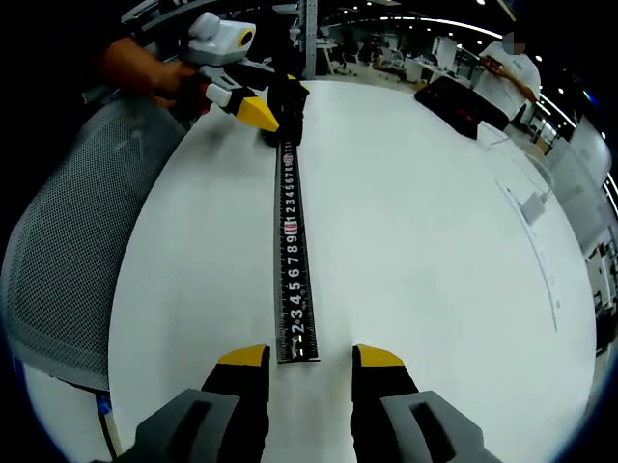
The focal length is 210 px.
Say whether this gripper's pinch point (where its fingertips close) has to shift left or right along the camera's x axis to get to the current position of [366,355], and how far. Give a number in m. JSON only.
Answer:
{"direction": "right", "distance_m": 0.024}

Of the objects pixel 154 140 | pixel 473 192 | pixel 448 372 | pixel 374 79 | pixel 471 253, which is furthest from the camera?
pixel 374 79

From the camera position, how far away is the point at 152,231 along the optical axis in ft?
0.579

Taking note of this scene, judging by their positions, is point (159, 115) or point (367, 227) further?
point (159, 115)

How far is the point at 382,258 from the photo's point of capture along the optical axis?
0.166m

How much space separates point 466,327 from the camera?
0.132m

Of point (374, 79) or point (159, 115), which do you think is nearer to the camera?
point (159, 115)

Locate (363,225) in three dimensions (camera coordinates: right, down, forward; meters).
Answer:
(0.048, -0.018, 0.183)

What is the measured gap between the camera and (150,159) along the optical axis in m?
0.244

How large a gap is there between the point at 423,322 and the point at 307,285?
0.099 m

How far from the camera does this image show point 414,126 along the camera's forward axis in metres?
0.296

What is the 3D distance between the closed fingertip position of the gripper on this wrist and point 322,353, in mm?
15

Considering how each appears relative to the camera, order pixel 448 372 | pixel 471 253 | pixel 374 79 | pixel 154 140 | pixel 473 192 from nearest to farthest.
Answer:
pixel 448 372 → pixel 471 253 → pixel 473 192 → pixel 154 140 → pixel 374 79

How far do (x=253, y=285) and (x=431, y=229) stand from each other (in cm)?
17.6

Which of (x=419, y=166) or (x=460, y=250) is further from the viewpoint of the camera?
(x=419, y=166)

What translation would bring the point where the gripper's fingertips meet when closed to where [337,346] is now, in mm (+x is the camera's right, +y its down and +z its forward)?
(14, 10, 5)

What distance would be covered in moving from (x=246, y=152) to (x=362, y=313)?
0.234 m

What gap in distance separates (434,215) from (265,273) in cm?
18.1

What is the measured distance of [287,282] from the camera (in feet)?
0.449

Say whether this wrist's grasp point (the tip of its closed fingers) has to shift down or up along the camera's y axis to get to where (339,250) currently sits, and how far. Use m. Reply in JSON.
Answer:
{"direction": "up", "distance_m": 0.057}

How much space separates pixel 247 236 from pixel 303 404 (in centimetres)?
14.3

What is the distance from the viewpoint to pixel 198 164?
0.769 ft

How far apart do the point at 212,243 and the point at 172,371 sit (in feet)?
0.396

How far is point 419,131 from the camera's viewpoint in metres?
0.286

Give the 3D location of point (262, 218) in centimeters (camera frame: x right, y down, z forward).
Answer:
(-4.5, -2.5, 18.5)

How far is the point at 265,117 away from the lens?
16.3 centimetres

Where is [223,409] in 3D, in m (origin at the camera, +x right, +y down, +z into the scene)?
(-0.026, 0.048, 0.041)
